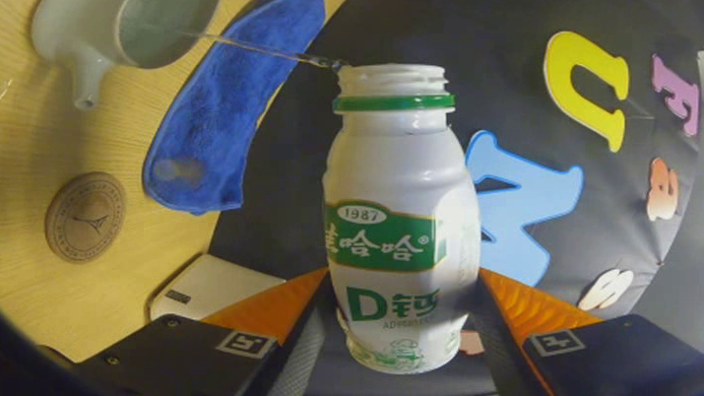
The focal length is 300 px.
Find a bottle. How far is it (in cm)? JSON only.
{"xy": [400, 192], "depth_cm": 9.1}
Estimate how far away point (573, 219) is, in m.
0.545
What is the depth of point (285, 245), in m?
0.512
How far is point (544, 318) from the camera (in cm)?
8.3
